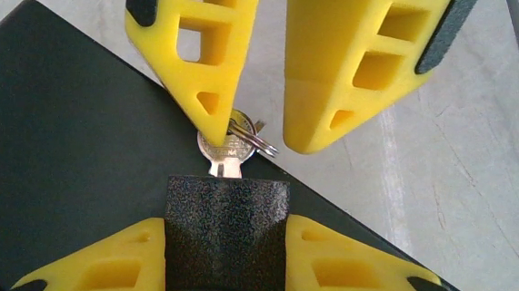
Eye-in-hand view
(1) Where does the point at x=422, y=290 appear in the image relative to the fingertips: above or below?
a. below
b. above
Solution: a
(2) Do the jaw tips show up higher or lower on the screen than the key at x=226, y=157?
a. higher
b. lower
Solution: b
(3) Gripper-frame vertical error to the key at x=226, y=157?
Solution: up by 17 millimetres
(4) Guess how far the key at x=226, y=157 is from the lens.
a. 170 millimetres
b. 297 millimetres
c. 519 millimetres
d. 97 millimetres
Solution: d
